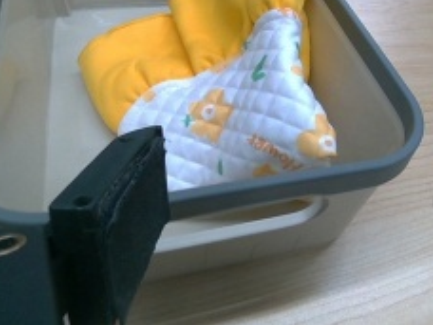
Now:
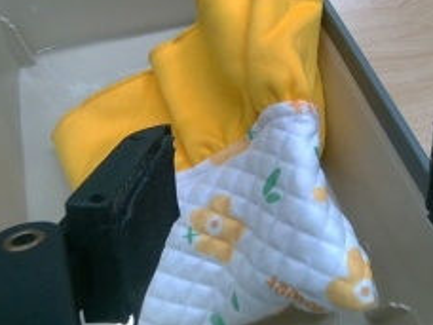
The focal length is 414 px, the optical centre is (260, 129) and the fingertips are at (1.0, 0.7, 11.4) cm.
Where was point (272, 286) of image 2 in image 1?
[252, 142]
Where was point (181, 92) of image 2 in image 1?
[191, 22]
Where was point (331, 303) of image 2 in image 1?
[300, 153]
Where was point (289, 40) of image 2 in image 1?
out of view
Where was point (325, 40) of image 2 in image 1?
out of view
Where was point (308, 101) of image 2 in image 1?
[293, 10]
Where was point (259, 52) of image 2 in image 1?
out of view
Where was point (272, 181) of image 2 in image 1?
[259, 66]
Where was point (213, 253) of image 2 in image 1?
[205, 134]
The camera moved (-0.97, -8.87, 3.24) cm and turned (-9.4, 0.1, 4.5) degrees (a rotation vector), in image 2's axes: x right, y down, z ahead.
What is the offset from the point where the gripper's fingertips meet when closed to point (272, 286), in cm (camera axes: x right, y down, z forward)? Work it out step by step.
Same point in image 1: (252, 142)
Lens distortion: small
Corrected for the turn = (252, 142) rotated by (9.4, -0.1, -4.5) degrees = (250, 74)
Disparity in y = 74 - 286 = -212 px
Pixels from centre = 74 - 129 = -55 px
Depth = (focal length · move down - pixels from centre · move ahead) / disparity = (414 · (-8.87) - (-55) · 3.24) / (-212) = (-3672.18 - (-178.2)) / (-212) = -3493.98 / (-212) = 16.5 cm
Right of the camera = (x - centre x) · depth / focal length = (272 - 260) · 16.5 / 414 = 0.5 cm
Down from the camera = (y - centre y) · depth / focal length = (286 - 129) · 16.5 / 414 = 6.3 cm
From the fingertips = (right, down, depth) - fingertips = (0.5, 6.3, 16.5) - (1.0, 0.7, 11.4) = (-0.5, 5.6, 5.1) cm
Between the fingers? no
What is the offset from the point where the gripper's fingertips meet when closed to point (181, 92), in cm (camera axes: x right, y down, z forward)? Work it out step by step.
Same point in image 1: (191, 22)
Lens distortion: small
Corrected for the turn = (191, 22) rotated by (9.4, -0.1, -4.5) degrees = (175, -48)
Disparity in y = -48 - 92 = -140 px
Pixels from centre = -48 - 129 = -177 px
Depth = (focal length · move down - pixels from centre · move ahead) / disparity = (414 · (-8.87) - (-177) · 3.24) / (-140) = (-3672.18 - (-573.48)) / (-140) = -3098.7 / (-140) = 22.1 cm
Right of the camera = (x - centre x) · depth / focal length = (181 - 260) · 22.1 / 414 = -4.2 cm
Down from the camera = (y - centre y) · depth / focal length = (92 - 129) · 22.1 / 414 = -2.0 cm
From the fingertips = (right, down, depth) - fingertips = (-4.2, -2.0, 22.1) - (1.0, 0.7, 11.4) = (-5.2, -2.7, 10.7) cm
Between the fingers? no
